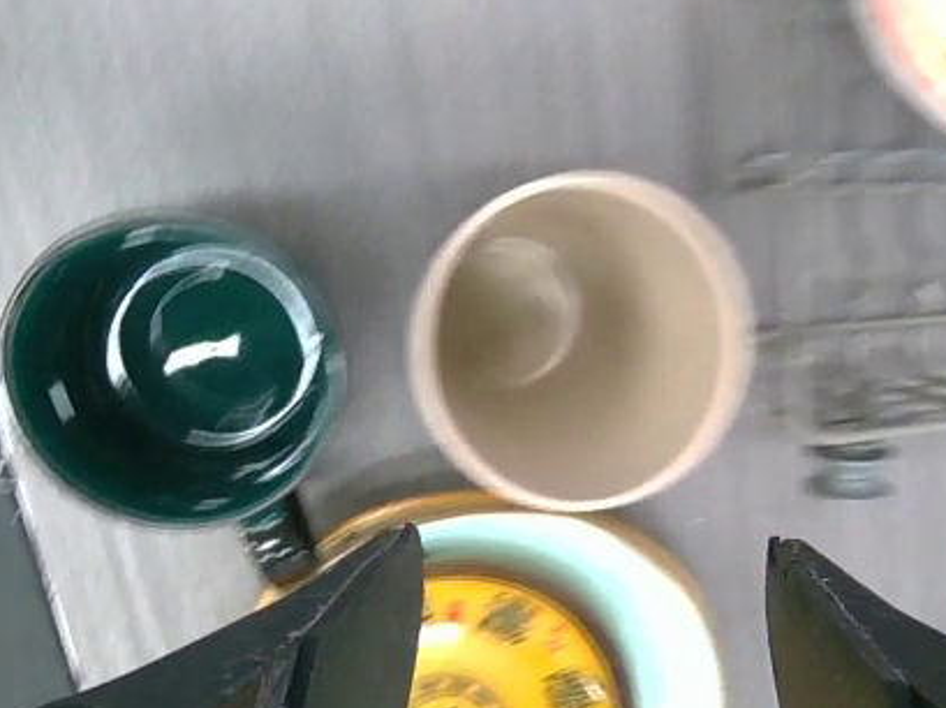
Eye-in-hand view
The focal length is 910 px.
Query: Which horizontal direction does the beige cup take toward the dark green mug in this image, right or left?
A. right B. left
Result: B
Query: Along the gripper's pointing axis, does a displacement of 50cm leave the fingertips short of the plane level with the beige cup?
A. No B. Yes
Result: A
